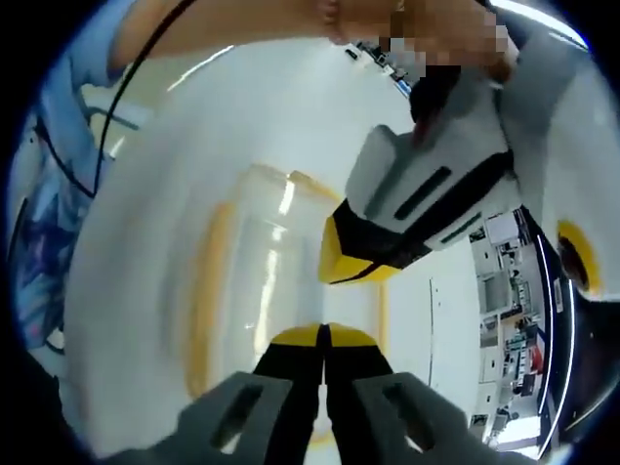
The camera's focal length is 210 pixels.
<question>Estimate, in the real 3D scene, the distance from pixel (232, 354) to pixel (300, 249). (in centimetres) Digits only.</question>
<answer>13.4</answer>
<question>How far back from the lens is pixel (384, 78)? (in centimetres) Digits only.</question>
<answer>99.6</answer>
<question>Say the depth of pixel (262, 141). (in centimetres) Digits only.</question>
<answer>25.1</answer>
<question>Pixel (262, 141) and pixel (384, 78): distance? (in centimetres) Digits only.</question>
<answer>127.1</answer>
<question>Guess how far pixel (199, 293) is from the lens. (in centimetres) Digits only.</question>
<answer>15.6</answer>
